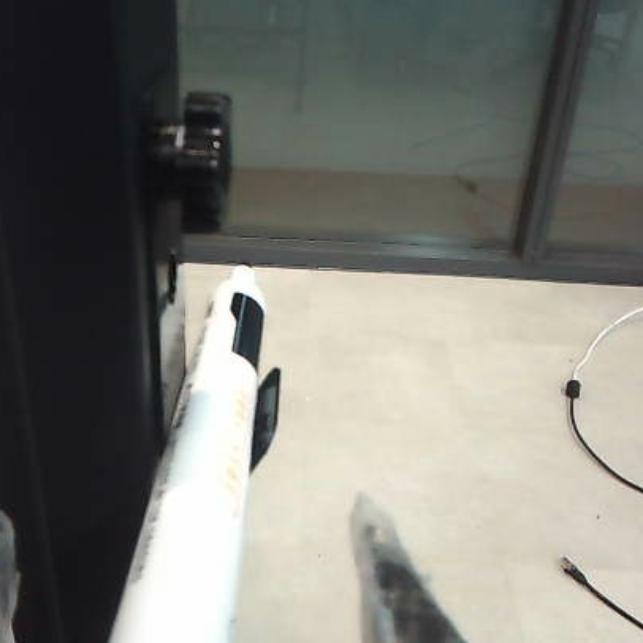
In the gripper's forward direction, the gap from the tips to the pen at [198, 491] measures 0.5 inches.
